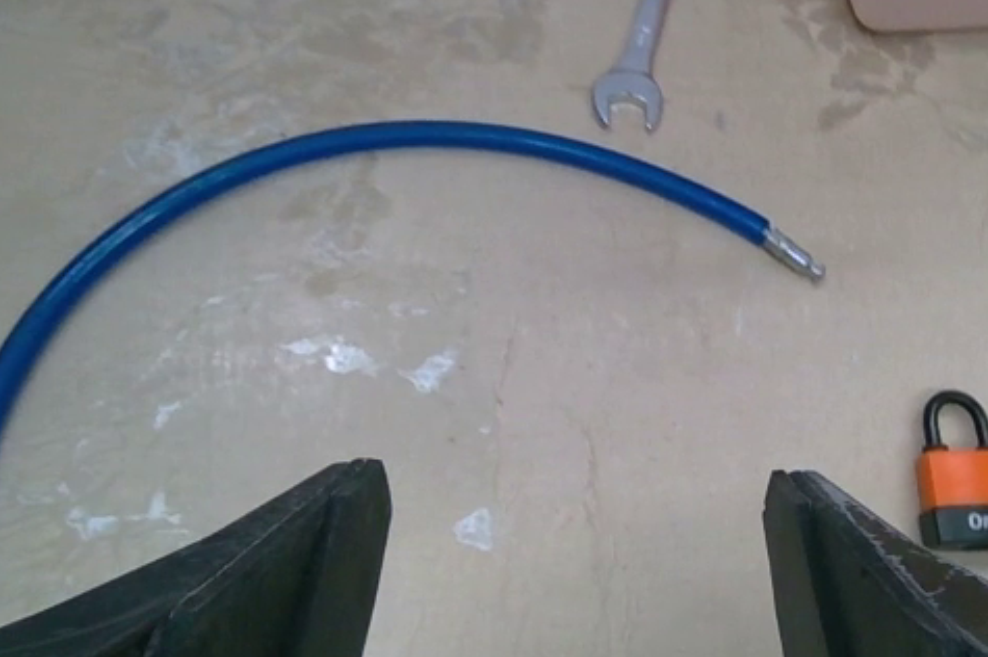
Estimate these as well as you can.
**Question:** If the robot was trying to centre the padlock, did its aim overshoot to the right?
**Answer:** No

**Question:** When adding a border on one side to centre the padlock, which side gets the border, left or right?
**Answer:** Right

